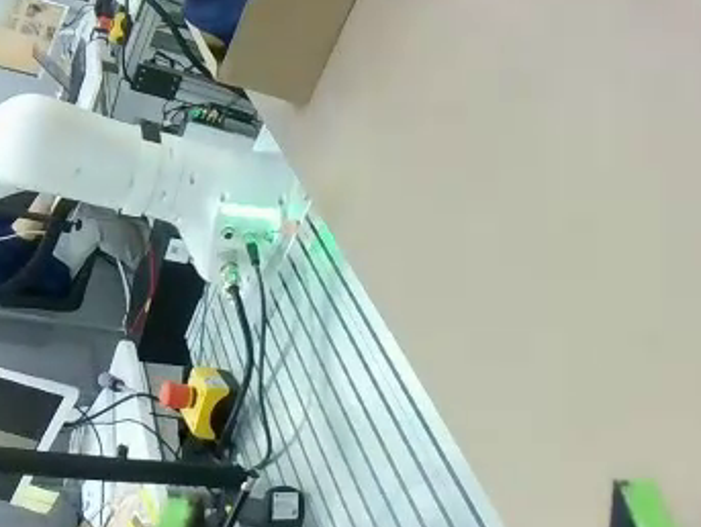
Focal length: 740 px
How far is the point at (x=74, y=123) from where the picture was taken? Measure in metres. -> 0.81 metres or so.
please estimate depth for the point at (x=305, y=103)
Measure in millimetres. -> I'd say 629 millimetres.
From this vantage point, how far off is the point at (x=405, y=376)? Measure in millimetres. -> 680 millimetres from the camera.
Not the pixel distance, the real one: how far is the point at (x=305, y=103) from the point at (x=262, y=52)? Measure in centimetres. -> About 6 centimetres.
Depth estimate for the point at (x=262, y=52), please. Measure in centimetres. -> 59 centimetres from the camera.
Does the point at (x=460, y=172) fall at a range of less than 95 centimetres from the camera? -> Yes
